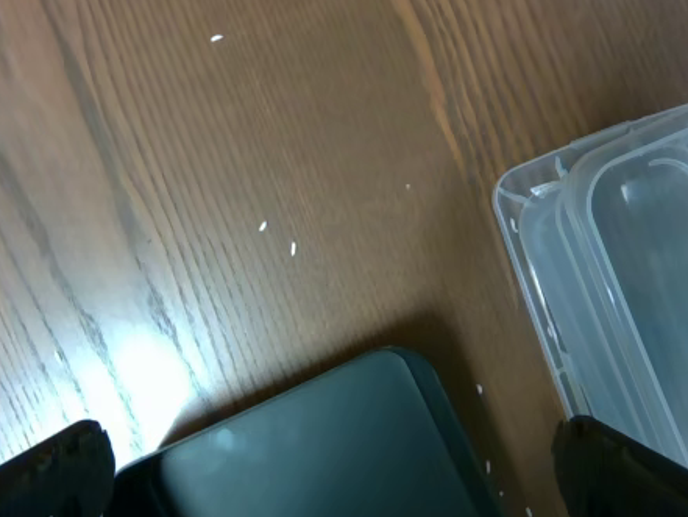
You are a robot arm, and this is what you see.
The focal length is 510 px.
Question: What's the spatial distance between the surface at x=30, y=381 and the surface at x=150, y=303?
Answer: roughly 8.5 cm

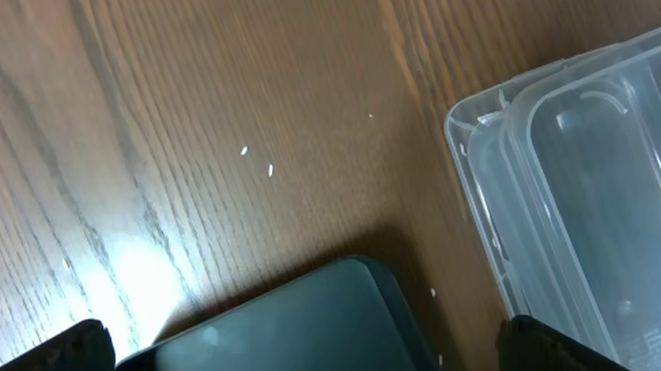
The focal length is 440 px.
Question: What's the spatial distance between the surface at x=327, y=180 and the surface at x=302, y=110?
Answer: roughly 4.9 cm

